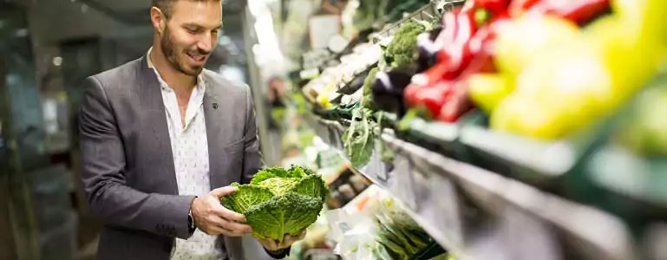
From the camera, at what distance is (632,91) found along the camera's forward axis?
0.80 meters

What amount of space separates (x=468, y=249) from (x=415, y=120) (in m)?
0.36

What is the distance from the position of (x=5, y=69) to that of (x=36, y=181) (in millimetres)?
718

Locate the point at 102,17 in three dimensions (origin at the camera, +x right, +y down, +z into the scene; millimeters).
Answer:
(-1324, -645, 4484)

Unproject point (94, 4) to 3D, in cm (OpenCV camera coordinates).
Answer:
(-128, -67, 418)

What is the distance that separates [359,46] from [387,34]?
1045 mm

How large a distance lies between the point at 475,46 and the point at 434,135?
0.17 metres

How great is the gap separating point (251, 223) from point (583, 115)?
62.5 inches

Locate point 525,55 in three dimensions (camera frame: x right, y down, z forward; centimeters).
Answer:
(25, -10, 100)

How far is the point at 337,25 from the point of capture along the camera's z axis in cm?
509

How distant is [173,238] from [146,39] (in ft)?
6.48

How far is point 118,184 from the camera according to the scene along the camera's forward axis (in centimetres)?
253

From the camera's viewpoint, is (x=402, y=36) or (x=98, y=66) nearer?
(x=402, y=36)

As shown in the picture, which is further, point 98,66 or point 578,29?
point 98,66

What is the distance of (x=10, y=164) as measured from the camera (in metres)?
4.84

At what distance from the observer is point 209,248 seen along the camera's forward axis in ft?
8.91

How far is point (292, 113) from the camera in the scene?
21.4 ft

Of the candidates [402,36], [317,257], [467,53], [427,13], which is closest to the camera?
[467,53]

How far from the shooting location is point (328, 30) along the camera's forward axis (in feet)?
16.5

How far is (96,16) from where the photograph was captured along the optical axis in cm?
442

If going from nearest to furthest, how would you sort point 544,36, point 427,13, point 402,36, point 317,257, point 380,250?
point 544,36
point 402,36
point 427,13
point 380,250
point 317,257

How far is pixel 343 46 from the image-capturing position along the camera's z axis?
404cm

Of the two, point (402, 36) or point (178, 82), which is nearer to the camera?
point (402, 36)
